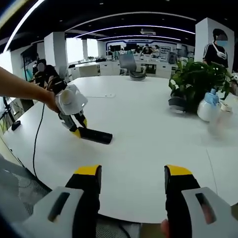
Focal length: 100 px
- Tell me how far into the scene the surface at x=166, y=73 sits, measured from the camera. Use a full sentence.
- The surface at x=166, y=73 appears at a camera distance of 2.19 m.
- Would you say the surface at x=140, y=200 sits under 0.36 m away from the camera?
- Yes.
- quick check: the potted plant @ x=198, y=82 or the surface at x=80, y=60 closer to cam? Use a full sentence.
- Of the potted plant @ x=198, y=82 and the surface at x=80, y=60, nearest the camera position is the potted plant @ x=198, y=82.
- Which has the larger depth value, the white spray bottle @ x=208, y=108 or the surface at x=163, y=50? Use a full sentence.
- Between the white spray bottle @ x=208, y=108 and the surface at x=163, y=50, the one lying at greater depth is the surface at x=163, y=50.
- Under 1 m from the camera, the surface at x=90, y=63?
- No.
- What depth does the camera see the surface at x=143, y=66 at? Use a full sentence.
- Relative to the camera, the surface at x=143, y=66 sits at a depth of 2.34 m.
